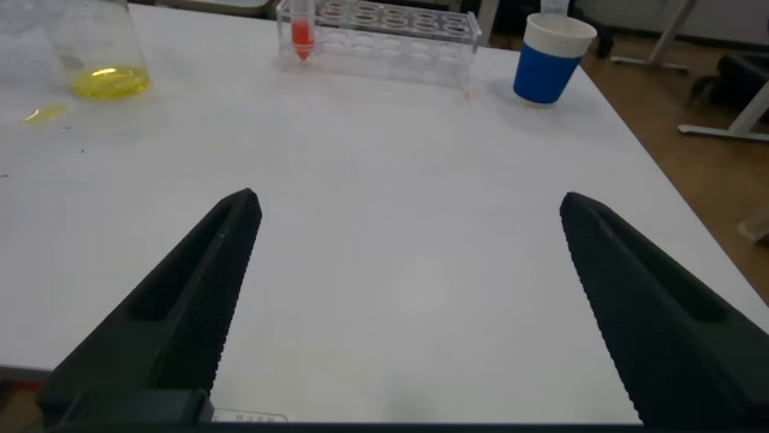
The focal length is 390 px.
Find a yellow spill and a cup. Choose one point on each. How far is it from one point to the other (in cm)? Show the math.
Yellow spill: pixel (46, 113), depth ≈ 38.2 cm
Cup: pixel (559, 36), depth ≈ 42.0 cm
Gap in the image plane ≈ 53.3 cm
Depth gap = 42.0 − 38.2 = 3.8 cm
Distance = √(gap in the image plane² + depth gap²) = √(53.3² + 3.8²) = 53.4 cm
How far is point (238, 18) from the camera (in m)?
0.61
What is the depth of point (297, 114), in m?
0.43
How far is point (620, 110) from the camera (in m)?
2.16
